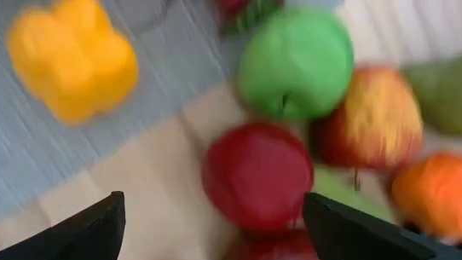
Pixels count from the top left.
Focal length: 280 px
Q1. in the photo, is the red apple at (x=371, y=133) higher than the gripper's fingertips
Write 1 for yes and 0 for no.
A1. 1.

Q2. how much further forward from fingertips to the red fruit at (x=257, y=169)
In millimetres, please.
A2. 71 millimetres.

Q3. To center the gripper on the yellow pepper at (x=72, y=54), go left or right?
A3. Left, no doubt.

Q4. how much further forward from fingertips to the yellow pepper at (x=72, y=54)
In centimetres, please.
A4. Looks like 6.4 centimetres.

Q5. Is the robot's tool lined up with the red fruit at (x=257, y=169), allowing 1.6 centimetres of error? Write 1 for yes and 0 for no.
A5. 0

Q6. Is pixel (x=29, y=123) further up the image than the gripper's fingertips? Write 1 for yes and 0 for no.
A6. 1.

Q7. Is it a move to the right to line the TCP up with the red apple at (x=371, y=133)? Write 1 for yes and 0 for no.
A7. 1

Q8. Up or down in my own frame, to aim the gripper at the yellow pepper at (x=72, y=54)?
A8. Move up.

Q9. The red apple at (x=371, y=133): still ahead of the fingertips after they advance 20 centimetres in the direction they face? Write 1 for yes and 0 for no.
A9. 0

